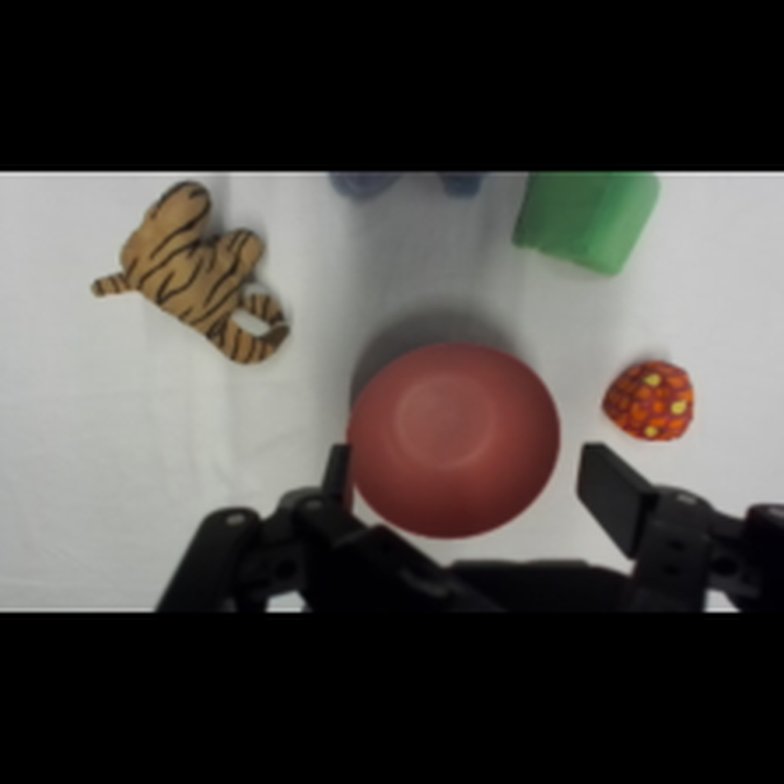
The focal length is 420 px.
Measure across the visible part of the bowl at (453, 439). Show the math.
Actual span ≈ 17.3 cm
Edge pixels: (351, 441), (558, 441)
Span in pixels = 558 - 351 = 207 px
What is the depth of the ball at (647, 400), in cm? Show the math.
Actual span ≈ 6.6 cm
Edge pixels: (647, 362), (647, 439)
Span in pixels = 439 - 362 = 77 px
Distance from the camera = focal length · actual span / span in pixels = 420 · 6.6 / 77 = 36.0 cm
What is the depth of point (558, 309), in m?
0.375
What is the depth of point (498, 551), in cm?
44.7
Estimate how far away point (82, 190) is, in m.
0.343
